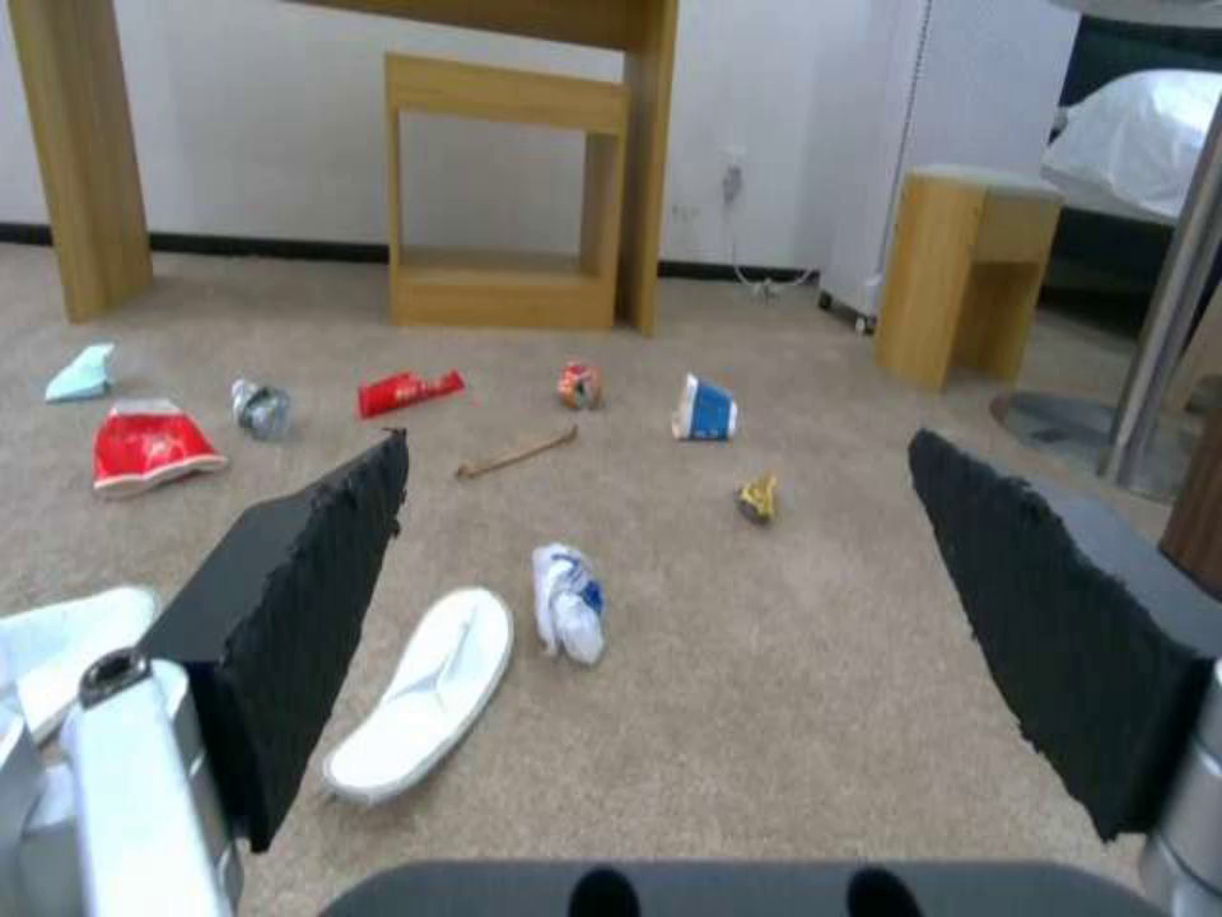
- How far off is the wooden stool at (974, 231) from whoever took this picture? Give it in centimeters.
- The camera is separated from the wooden stool at (974, 231) by 145.7 centimeters.
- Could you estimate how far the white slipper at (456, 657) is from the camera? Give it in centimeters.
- From where the picture was taken, the white slipper at (456, 657) is about 62.4 centimeters away.
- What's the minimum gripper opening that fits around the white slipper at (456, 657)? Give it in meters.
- To fit around the white slipper at (456, 657), the fingers should spread 0.089 meters.
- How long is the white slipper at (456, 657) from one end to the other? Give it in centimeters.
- The estimated length of the white slipper at (456, 657) is 24.1 centimeters.
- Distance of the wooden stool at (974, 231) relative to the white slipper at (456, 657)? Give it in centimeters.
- The direct distance between the white slipper at (456, 657) and the wooden stool at (974, 231) works out to 144.1 centimeters.
